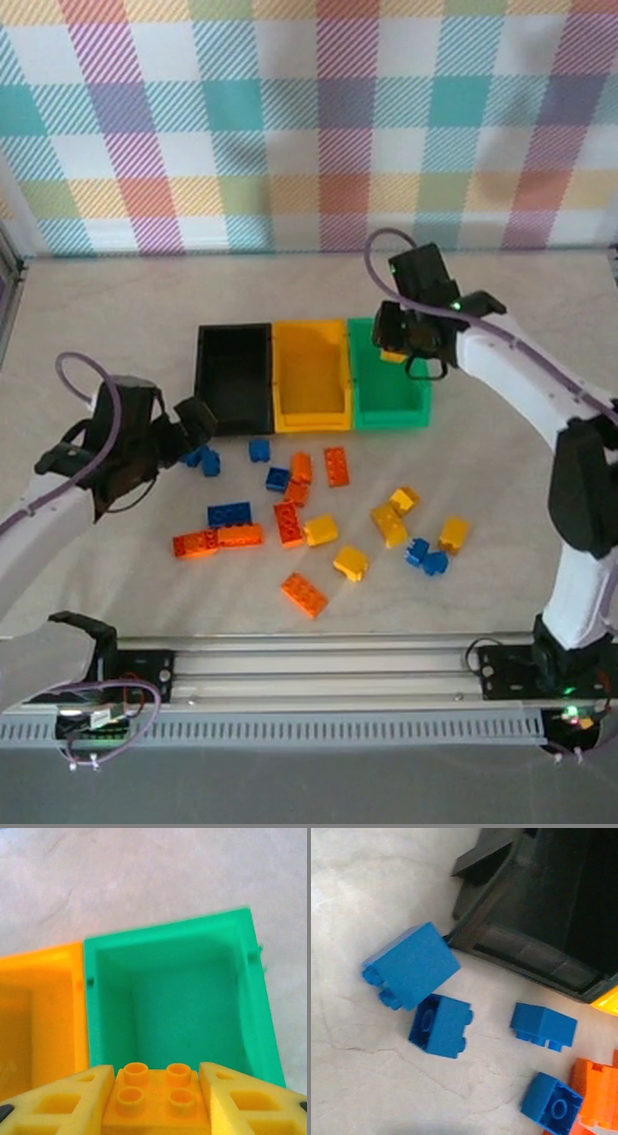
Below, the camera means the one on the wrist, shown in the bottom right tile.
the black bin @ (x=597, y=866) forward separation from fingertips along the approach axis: 18.8 cm
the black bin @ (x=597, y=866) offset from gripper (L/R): 10.9 cm to the right
